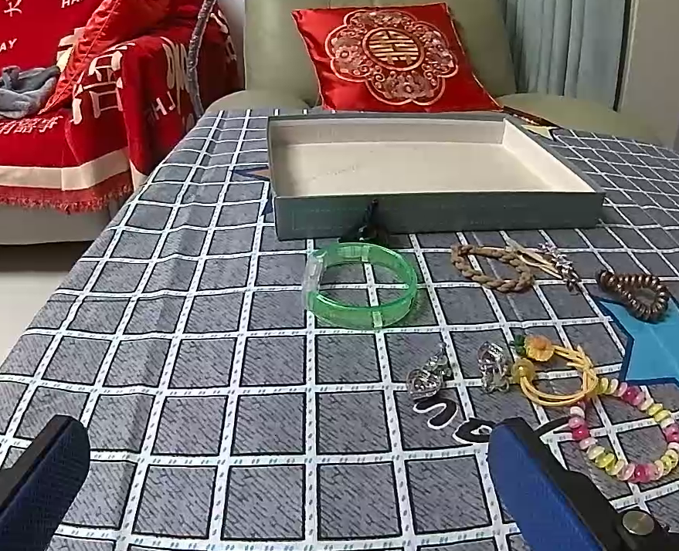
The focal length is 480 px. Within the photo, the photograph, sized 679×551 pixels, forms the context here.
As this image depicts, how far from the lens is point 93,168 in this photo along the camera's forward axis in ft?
3.049

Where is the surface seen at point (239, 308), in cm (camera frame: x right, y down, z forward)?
(-6.3, 2.1, 29.3)

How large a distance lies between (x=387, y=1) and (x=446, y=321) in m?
1.187

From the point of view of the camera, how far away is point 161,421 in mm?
218

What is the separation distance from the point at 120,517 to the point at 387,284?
0.704ft

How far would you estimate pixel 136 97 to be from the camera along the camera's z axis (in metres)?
0.893

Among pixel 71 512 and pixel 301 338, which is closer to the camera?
pixel 71 512

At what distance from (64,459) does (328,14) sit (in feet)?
3.999

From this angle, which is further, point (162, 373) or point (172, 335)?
point (172, 335)

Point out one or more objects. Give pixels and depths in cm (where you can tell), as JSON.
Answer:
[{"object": "pastel bead bracelet", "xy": [626, 442]}, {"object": "green bangle", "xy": [363, 285]}, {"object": "empty grey tray", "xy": [436, 209], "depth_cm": 36.1}]

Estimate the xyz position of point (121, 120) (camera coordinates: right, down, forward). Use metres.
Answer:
(-0.468, -0.344, 0.924)

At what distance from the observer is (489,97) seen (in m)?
1.050

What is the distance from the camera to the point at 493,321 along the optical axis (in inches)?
11.32

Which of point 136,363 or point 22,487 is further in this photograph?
point 136,363

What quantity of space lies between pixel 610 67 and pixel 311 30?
810mm

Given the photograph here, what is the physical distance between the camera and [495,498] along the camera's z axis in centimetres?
18.8

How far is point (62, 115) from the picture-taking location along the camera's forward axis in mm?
991

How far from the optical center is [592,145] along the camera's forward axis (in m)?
0.602
